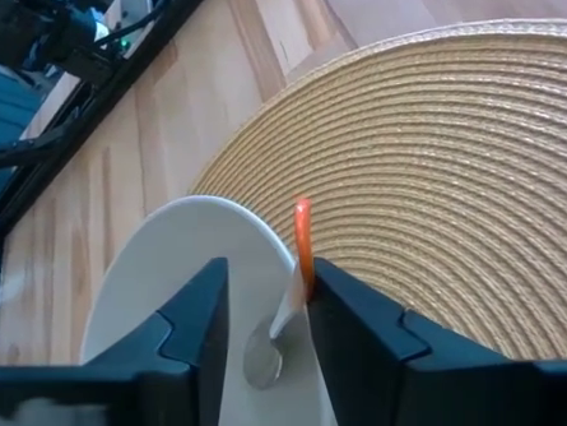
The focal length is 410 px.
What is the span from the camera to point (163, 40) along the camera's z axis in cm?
39.5

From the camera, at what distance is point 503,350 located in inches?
6.24

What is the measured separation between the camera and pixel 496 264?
167 millimetres

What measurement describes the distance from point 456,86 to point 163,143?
0.244m

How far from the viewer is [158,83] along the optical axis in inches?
15.38

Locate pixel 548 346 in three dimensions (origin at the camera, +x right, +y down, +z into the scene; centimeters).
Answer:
(9.0, 4.5, 15.1)

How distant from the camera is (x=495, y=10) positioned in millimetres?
194

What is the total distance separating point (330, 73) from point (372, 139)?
56 millimetres

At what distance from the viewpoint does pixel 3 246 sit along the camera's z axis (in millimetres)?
598

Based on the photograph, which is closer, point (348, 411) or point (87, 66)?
point (348, 411)

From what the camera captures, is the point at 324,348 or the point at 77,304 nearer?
the point at 324,348

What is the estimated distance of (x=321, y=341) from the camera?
0.095 m

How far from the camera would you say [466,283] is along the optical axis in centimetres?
17.2

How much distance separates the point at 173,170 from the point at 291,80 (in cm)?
12.6

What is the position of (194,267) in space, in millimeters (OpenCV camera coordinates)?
(-53, 32, 238)

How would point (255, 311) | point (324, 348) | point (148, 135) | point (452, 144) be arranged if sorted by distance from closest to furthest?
point (324, 348) → point (452, 144) → point (255, 311) → point (148, 135)

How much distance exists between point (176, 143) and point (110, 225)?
113 millimetres

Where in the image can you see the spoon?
[286,300]
